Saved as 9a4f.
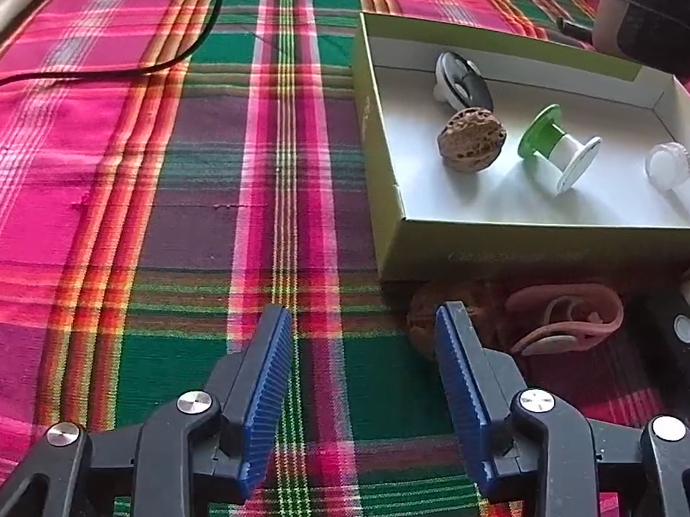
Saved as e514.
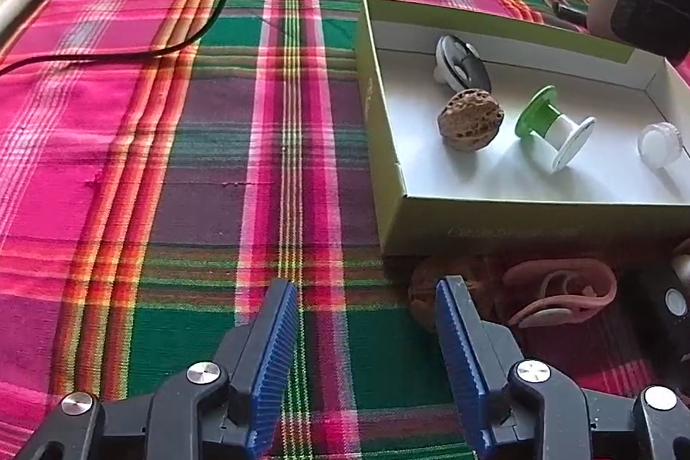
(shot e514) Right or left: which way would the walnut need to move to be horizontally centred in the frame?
left
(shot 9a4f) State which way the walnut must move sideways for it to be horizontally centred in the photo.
left
